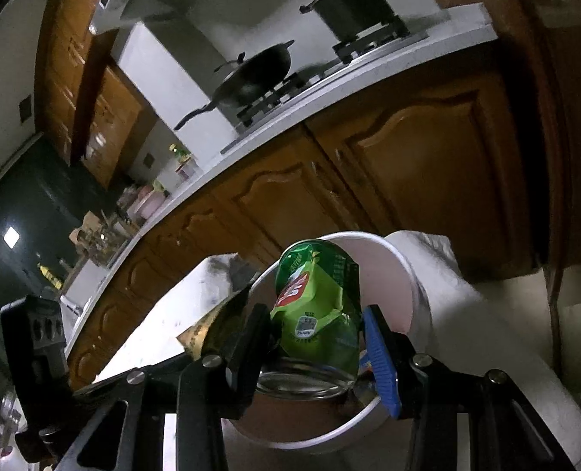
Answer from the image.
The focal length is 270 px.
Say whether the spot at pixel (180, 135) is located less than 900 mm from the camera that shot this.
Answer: No
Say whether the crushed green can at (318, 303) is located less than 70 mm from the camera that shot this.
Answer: No
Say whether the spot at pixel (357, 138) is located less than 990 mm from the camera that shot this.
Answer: Yes
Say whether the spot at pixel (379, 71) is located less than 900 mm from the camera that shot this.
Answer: Yes
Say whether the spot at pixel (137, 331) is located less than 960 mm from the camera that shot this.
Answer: Yes
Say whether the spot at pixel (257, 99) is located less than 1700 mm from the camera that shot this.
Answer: Yes
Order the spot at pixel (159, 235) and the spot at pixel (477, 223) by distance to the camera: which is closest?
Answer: The spot at pixel (477, 223)
